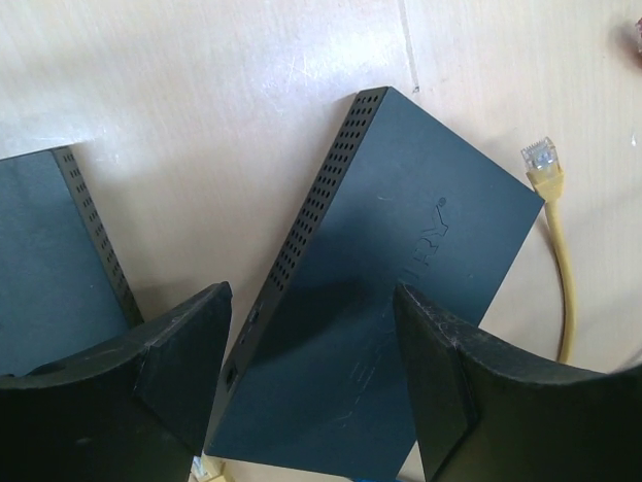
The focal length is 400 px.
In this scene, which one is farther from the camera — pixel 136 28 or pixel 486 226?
pixel 486 226

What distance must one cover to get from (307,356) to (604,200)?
199mm

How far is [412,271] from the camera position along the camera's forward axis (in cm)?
16.9

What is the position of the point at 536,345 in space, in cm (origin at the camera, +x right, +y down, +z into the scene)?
(13.3, 6.5, 24.4)

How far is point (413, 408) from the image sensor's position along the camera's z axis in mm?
120

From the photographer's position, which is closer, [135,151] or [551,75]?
[135,151]

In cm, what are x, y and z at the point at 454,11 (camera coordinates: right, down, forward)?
(5.7, -9.8, 17.1)

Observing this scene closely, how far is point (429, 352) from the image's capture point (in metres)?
0.102

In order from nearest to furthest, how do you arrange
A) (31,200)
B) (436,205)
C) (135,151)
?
1. (31,200)
2. (135,151)
3. (436,205)

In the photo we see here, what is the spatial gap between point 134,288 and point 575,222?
0.232m

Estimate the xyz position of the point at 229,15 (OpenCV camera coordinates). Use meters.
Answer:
(-0.032, -0.079, 0.142)

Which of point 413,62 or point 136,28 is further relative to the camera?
point 413,62

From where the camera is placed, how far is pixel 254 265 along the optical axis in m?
0.168

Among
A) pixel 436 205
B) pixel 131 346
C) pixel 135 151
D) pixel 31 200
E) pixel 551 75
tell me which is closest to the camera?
pixel 131 346

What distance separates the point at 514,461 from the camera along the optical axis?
6.1 cm

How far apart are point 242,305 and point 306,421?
56 millimetres

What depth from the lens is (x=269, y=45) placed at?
149mm

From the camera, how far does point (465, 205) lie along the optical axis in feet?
0.557

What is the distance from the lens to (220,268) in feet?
0.537

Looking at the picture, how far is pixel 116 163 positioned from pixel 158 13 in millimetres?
52

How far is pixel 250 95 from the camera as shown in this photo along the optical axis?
15.2 centimetres

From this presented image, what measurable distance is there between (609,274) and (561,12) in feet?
0.526

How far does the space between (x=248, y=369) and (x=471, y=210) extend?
112mm
